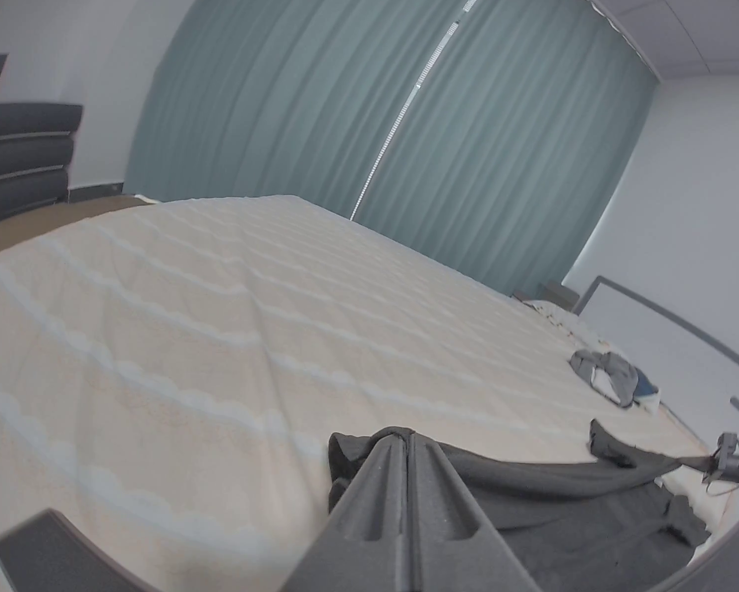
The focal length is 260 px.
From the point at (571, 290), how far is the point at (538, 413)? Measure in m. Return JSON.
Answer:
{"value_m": 1.81}
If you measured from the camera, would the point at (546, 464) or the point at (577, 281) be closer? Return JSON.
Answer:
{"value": "point at (546, 464)"}
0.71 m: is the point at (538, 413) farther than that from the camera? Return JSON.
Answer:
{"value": false}
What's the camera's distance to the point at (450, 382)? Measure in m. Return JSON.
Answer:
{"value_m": 0.31}
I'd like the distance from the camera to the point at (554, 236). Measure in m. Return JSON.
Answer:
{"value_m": 1.58}
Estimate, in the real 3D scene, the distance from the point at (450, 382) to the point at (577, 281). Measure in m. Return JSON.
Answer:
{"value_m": 1.94}
